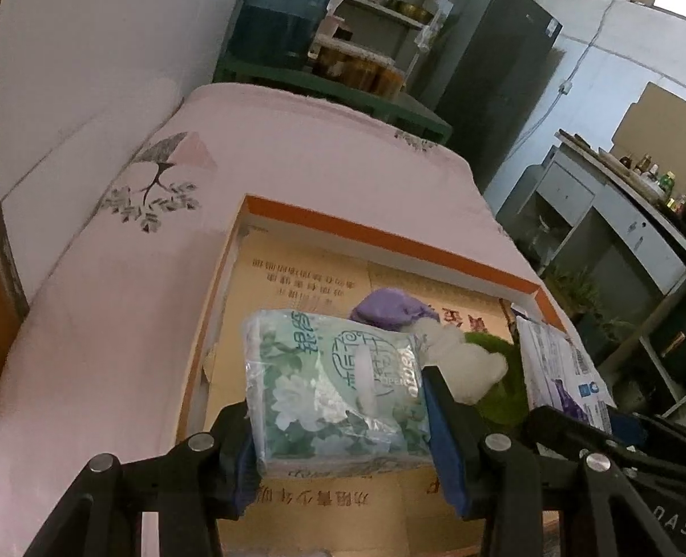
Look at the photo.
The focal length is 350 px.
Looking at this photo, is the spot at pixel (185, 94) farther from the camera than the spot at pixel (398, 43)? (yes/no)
No.
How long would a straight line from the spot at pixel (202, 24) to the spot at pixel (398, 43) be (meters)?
1.98
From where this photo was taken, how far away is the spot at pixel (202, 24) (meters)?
0.46
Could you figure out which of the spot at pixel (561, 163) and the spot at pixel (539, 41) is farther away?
spot at pixel (539, 41)
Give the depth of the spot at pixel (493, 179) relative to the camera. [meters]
2.39
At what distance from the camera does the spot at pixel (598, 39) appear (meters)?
1.40
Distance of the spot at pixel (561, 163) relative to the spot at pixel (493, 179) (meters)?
1.14
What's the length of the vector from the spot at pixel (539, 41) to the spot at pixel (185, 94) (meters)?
2.22
